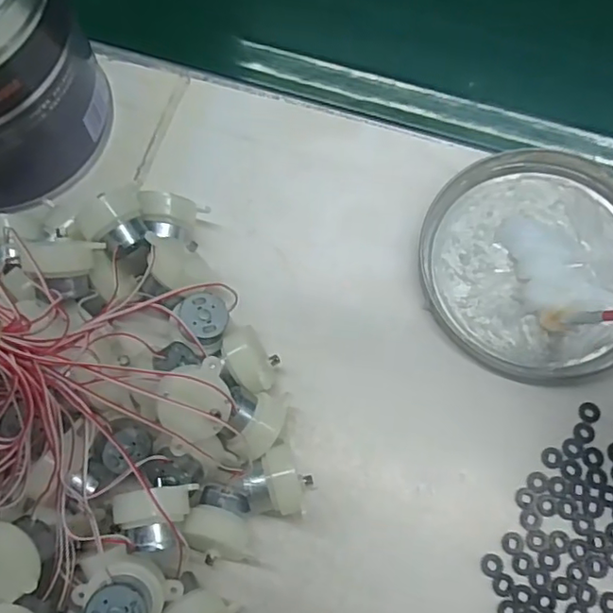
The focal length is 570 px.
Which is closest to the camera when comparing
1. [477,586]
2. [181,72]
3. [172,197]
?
[477,586]

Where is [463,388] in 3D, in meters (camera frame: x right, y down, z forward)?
(0.082, 0.044, 0.296)

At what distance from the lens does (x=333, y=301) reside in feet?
1.037

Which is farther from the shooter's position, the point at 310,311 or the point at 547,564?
the point at 310,311

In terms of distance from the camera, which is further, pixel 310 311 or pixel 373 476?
pixel 310 311

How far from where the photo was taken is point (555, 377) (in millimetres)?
297

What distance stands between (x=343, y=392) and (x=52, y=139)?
0.669 feet

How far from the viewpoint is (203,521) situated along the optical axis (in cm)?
24.7

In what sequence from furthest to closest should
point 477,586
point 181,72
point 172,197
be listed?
point 181,72 > point 172,197 > point 477,586

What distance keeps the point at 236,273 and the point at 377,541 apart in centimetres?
15.9

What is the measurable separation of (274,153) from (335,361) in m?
0.130

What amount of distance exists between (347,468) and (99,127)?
0.240m

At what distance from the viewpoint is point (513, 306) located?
31.3cm

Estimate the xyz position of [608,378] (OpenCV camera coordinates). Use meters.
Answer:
(0.158, 0.039, 0.297)

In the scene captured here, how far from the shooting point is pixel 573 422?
0.943ft

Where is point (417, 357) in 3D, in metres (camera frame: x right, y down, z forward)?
(0.060, 0.029, 0.302)

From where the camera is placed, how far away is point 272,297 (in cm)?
31.4

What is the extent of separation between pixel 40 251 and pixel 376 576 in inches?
8.55

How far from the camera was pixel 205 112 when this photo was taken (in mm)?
359

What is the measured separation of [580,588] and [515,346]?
0.123 meters

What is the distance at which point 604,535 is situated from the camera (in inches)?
10.43

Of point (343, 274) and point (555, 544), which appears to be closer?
point (555, 544)

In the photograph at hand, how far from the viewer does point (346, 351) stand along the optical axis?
30.5 centimetres
